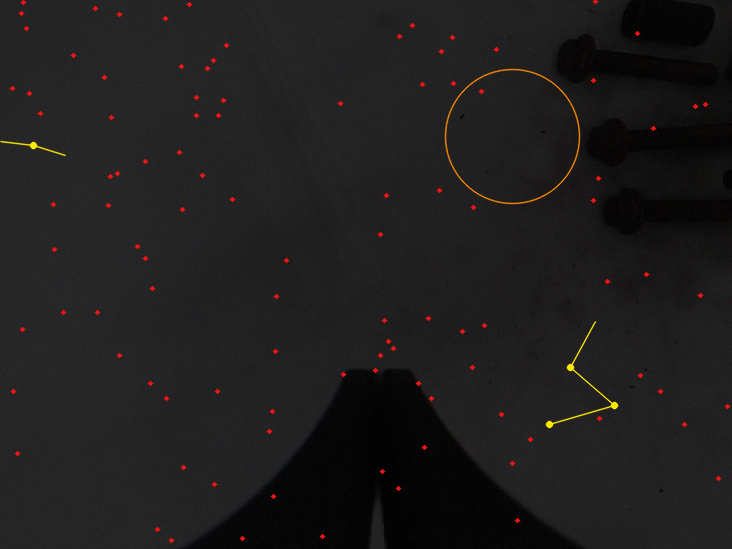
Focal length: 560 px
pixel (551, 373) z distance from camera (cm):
26
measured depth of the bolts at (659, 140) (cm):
25
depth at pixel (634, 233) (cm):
26
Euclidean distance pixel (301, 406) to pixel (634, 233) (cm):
17
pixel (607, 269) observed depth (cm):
26
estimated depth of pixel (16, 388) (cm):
24
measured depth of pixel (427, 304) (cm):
25
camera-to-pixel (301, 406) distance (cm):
25
